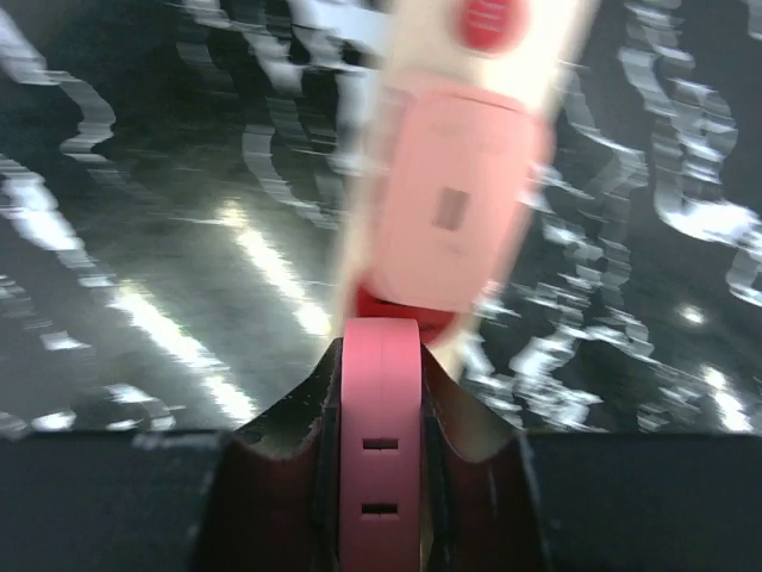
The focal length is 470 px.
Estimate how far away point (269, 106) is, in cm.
14.6
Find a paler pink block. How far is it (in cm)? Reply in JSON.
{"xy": [453, 209], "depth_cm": 12.3}
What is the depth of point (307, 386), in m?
0.10
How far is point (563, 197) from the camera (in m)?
0.16
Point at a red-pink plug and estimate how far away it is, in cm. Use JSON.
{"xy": [381, 453], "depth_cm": 9.9}
